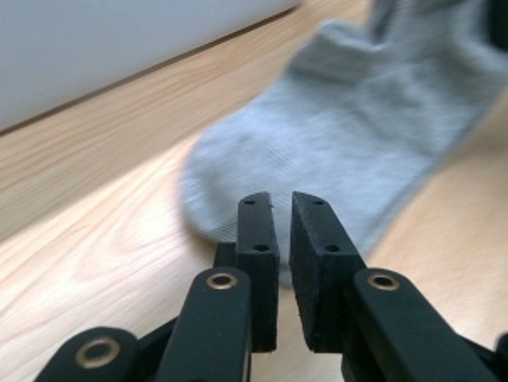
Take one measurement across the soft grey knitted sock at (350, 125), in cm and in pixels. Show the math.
True size ≈ 8.2 cm
Endpoints: (292, 63), (412, 193)
Apparent size = √((412 - 292)² + (193 - 63)²) = 177 px
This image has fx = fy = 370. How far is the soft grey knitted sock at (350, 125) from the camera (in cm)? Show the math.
Distance = focal length · true size / apparent size = 370 · 8.2 / 177 = 17.1 cm
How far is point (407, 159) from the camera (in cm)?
15.6
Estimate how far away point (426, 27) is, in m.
0.155
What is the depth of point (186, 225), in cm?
12.6
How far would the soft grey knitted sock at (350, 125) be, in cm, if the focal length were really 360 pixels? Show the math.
Distance = focal length · true size / apparent size = 360 · 8.2 / 177 = 16.7 cm
